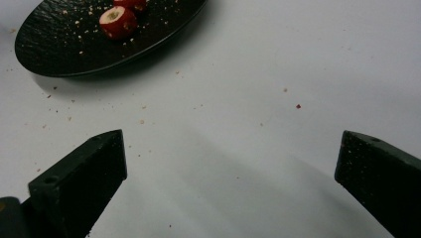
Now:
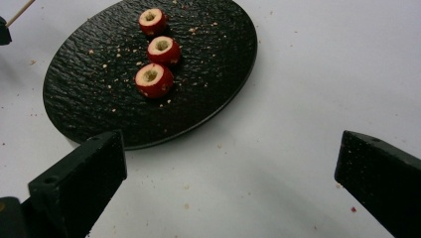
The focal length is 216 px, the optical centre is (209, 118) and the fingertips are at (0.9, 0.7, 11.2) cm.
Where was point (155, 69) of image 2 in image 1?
[118, 10]
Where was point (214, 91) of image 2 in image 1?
[173, 25]
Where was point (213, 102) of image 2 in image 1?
[170, 31]
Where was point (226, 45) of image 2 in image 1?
out of view
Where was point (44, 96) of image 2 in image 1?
[16, 46]
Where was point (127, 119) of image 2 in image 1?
[91, 57]
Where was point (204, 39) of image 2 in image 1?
out of view
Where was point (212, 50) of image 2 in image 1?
out of view
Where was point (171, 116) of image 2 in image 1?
[132, 50]
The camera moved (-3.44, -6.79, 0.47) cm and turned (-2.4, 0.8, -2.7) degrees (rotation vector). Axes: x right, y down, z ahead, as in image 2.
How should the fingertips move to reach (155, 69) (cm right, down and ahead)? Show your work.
In image 1: (118, 10)
Lens distortion: small
Without the rotation = (118, 10) rotated by (2.4, -0.8, 2.7) degrees = (118, -7)
Disparity in y = -7 − 69 = -76 px
Pixels from centre = -7 − 118 = -125 px
Depth = (focal length × move down − pixels from centre × move ahead) ÷ disparity = (216 × (-6.79) − (-125) × 0.47) ÷ (-76) = (-1466.64 − (-58.75)) ÷ (-76) = -1407.89 ÷ (-76) = 18.5 cm
Right of the camera = (x − centre x) × depth ÷ focal length = (155 − 209) × 18.5 ÷ 216 = -4.6 cm
Down from the camera = (y − centre y) × depth ÷ focal length = (69 − 118) × 18.5 ÷ 216 = -4.2 cm
Offset = (right, down, depth) − fingertips = (-4.6, -4.2, 18.5) − (0.9, 0.7, 11.2) = (-5.5, -4.9, 7.3) cm
If I closed now, would that point be between the fingertips? no
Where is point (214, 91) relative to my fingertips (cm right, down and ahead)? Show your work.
In image 1: (173, 25)
Lens distortion: small
Without the rotation = (173, 25) rotated by (2.4, -0.8, 2.7) degrees = (174, 12)
Disparity in y = 12 − 91 = -79 px
Pixels from centre = 12 − 118 = -106 px
Depth = (focal length × move down − pixels from centre × move ahead) ÷ disparity = (216 × (-6.79) − (-106) × 0.47) ÷ (-79) = (-1466.64 − (-49.82)) ÷ (-79) = -1416.82 ÷ (-79) = 17.9 cm
Right of the camera = (x − centre x) × depth ÷ focal length = (214 − 209) × 17.9 ÷ 216 = 0.4 cm
Down from the camera = (y − centre y) × depth ÷ focal length = (91 − 118) × 17.9 ÷ 216 = -2.2 cm
Offset = (right, down, depth) − fingertips = (0.4, -2.2, 17.9) − (0.9, 0.7, 11.2) = (-0.5, -2.9, 6.7) cm
If I closed now, would that point be between the fingertips? no
